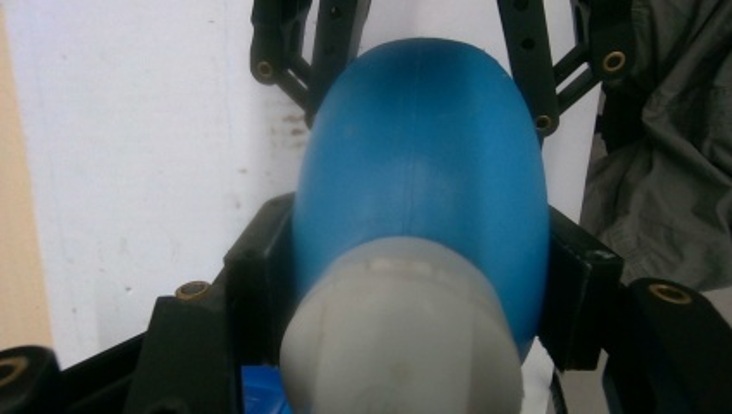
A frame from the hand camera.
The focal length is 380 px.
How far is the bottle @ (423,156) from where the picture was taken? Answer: 0.069 meters, roughly.
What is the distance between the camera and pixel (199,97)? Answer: It's roughly 0.320 meters from the lens.
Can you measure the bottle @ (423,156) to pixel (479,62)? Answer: Somewhere around 0.026 meters.
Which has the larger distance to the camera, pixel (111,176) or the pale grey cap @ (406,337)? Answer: My answer is pixel (111,176).
